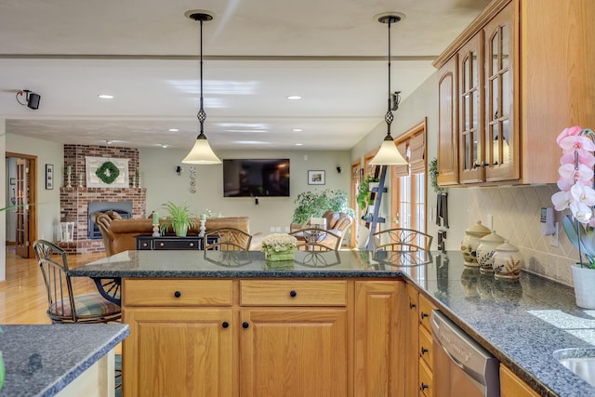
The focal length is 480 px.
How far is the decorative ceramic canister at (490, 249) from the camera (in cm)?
235.4
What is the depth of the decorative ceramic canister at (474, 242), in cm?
257.0
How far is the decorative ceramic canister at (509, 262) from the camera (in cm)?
217.0
